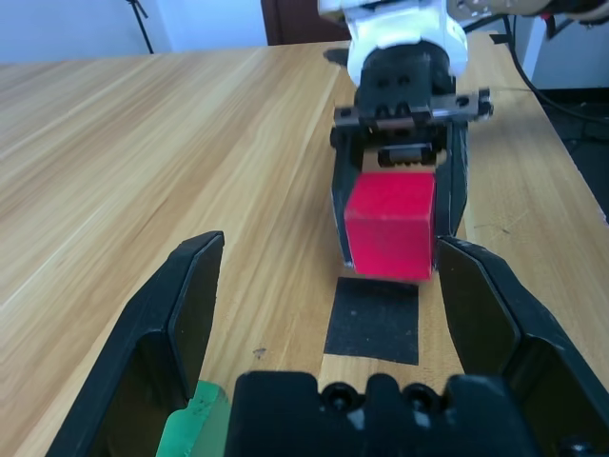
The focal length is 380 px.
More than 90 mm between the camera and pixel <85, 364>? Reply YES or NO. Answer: YES.
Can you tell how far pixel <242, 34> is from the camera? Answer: 2252 mm.
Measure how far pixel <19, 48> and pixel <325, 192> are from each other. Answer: 1711 mm.
